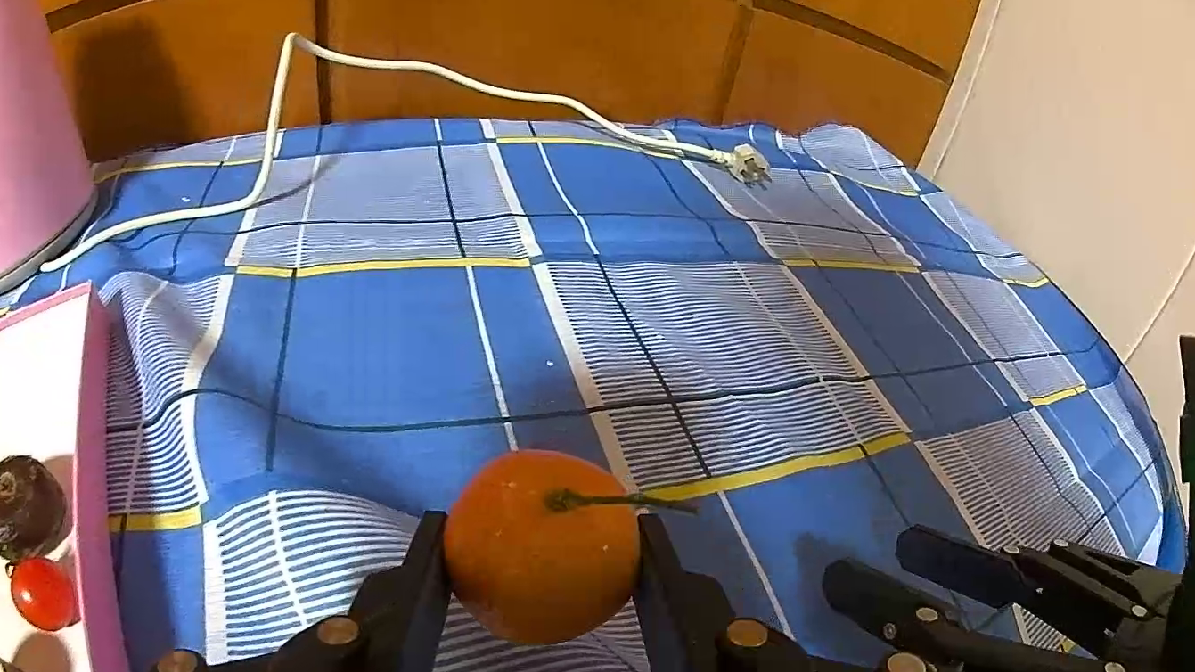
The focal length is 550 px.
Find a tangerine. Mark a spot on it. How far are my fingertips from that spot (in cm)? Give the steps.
Where the fingertips would meet: pixel (537, 524), depth ≈ 13.1 cm
Tangerine: pixel (544, 545), depth ≈ 9.5 cm
Forward = object depth - fingertip depth = 9.5 - 13.1 = -3.6 cm
Right of the fingertips ≈ 0.1 cm
Down from the fingertips ≈ -0.5 cm
Straight-line distance = √(forward² + right² + down²) = √((-3.6)² + 0.1² + (-0.5)²) = 3.6 cm
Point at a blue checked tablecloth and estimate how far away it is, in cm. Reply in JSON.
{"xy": [383, 330], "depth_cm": 25.0}
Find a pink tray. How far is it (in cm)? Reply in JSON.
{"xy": [97, 439], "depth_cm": 16.7}
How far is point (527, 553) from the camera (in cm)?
9.5
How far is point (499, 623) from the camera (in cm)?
9.9
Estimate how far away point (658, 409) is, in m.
0.241
